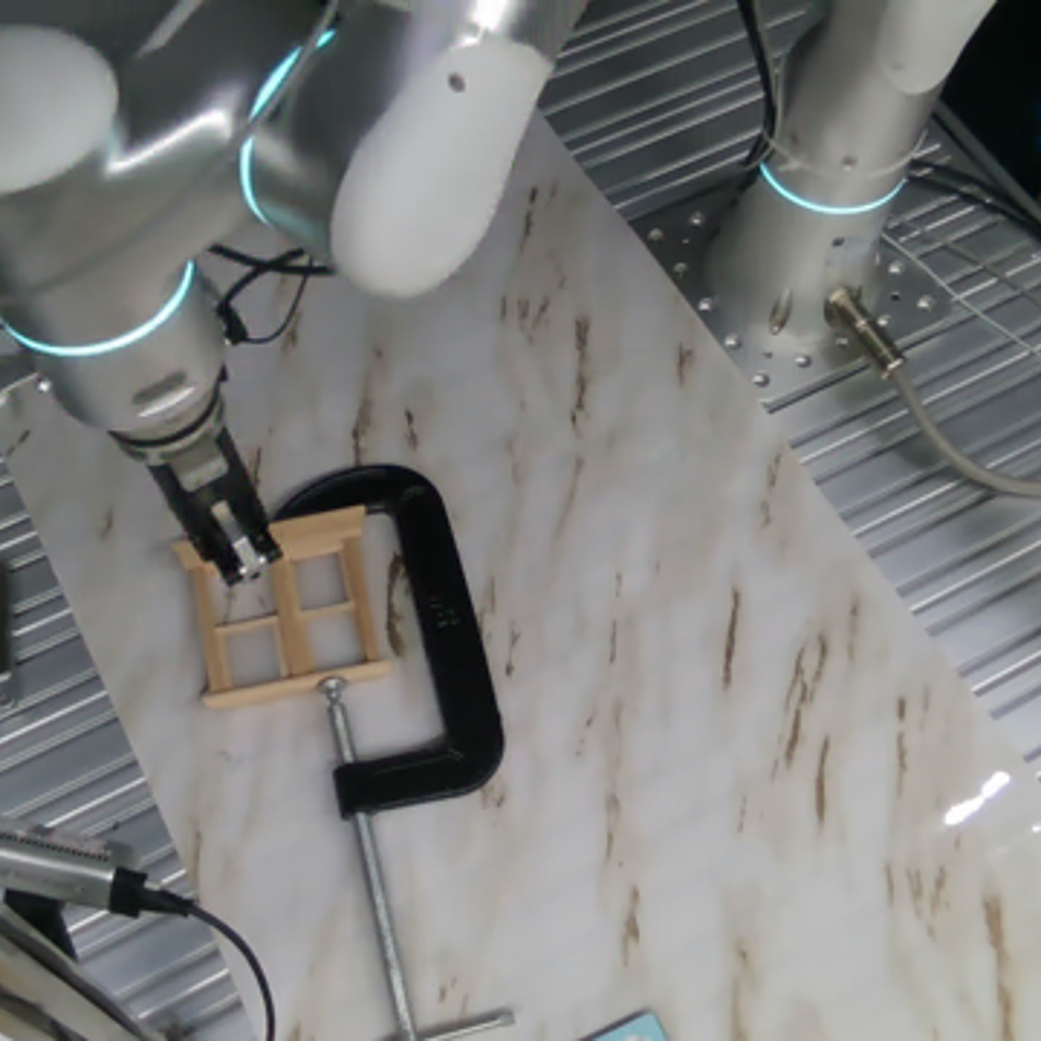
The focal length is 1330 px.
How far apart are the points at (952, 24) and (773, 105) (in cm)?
16.8
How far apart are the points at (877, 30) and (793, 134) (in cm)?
13.0
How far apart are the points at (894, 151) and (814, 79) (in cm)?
9.1
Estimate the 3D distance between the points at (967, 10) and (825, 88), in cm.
11.2
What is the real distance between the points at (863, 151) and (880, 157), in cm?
1.8
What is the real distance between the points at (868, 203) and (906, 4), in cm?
21.7
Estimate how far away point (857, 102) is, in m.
0.98
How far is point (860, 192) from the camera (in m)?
1.06
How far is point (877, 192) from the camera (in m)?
1.06
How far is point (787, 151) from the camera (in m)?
1.05
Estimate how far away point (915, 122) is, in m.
1.01
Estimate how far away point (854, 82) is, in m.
0.96
